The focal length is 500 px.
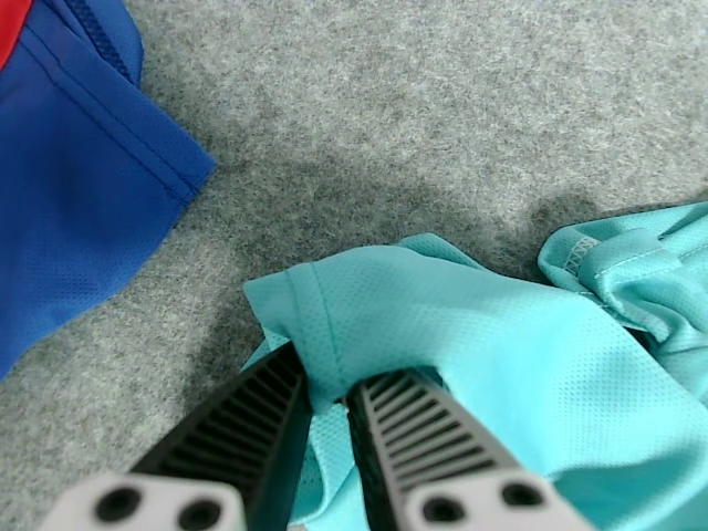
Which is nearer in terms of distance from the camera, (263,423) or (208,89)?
(263,423)

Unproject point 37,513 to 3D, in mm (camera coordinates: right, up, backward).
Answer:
(-104, -81, -163)

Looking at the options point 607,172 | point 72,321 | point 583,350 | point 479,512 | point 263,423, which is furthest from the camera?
point 607,172

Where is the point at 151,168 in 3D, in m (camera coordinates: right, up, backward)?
(-0.065, 0.031, -0.159)

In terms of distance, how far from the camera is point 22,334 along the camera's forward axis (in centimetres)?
15.6

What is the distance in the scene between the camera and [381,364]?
110mm

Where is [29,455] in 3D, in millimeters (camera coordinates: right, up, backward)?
(-106, -62, -164)

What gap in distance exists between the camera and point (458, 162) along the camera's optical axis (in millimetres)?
183

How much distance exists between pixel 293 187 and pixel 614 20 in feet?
0.455

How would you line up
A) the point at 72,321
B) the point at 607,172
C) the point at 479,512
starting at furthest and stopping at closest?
1. the point at 607,172
2. the point at 72,321
3. the point at 479,512

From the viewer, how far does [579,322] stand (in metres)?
0.140

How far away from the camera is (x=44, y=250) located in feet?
0.519

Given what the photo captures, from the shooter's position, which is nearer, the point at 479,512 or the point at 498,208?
the point at 479,512

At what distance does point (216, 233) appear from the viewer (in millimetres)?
173

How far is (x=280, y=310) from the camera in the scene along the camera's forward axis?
4.87 inches

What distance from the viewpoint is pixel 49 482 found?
0.537ft

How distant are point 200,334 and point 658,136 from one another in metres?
0.184

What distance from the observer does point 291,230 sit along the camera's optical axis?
0.577ft

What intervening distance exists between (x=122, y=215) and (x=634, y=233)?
16.6cm

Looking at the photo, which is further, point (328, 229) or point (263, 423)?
point (328, 229)

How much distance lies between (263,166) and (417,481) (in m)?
0.126

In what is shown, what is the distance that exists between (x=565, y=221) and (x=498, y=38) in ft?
0.239

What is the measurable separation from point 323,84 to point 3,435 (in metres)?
0.160
